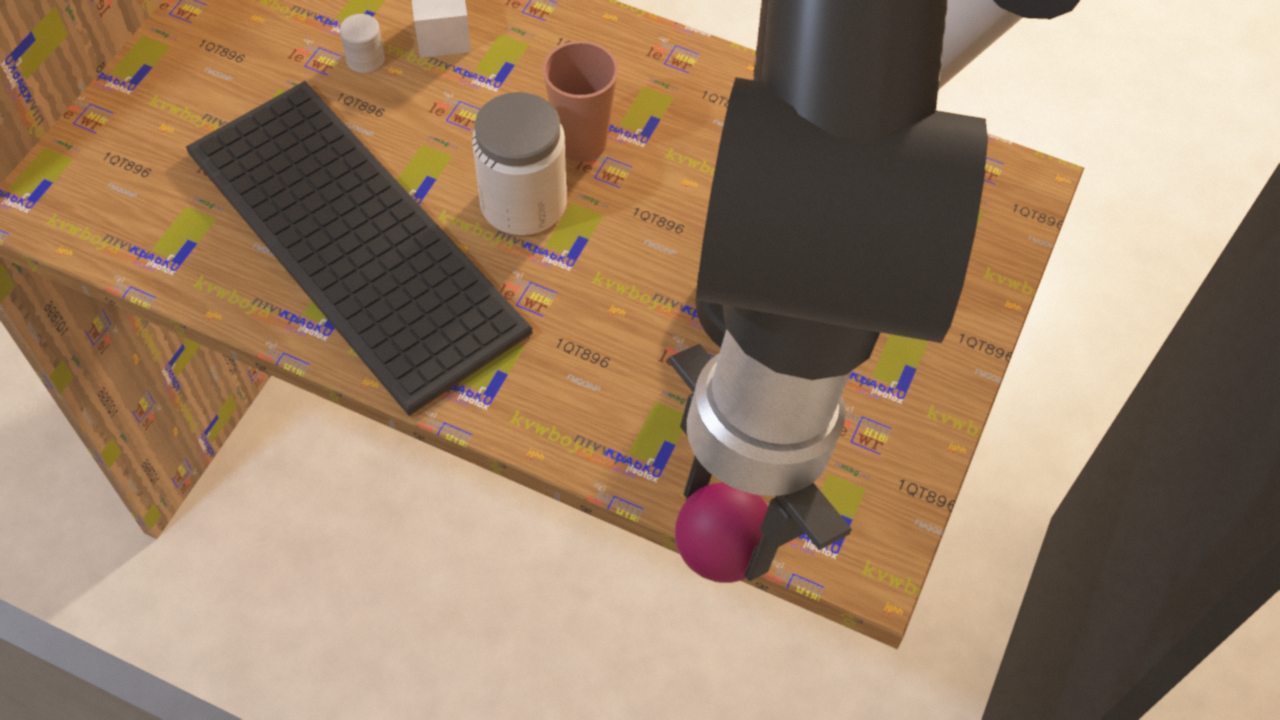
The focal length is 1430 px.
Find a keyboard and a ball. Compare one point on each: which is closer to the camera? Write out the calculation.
Keyboard: at (360, 246), depth ≈ 126.4 cm
Ball: at (719, 531), depth ≈ 77.8 cm
Depths: 77.8 < 126.4
Closer to the camera: ball
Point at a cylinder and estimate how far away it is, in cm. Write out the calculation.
Position in the image: (362, 43)
Edges: (356, 14), (367, 72)
Apparent size = √((367 − 356)² + (72 − 14)²) = 59 px
True size ≈ 5.5 cm
Distance from the camera = focal length × true size / apparent size = 1430 × 5.5 / 59 = 133.3 cm
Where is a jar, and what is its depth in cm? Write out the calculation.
Position in the image: (520, 163)
Edges: (512, 92), (529, 233)
Apparent size = √((529 − 512)² + (233 − 92)²) = 142 px
True size ≈ 12.7 cm
Distance from the camera = focal length × true size / apparent size = 1430 × 12.7 / 142 = 127.9 cm
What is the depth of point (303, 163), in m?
1.306
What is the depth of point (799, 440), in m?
0.688
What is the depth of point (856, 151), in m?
0.566
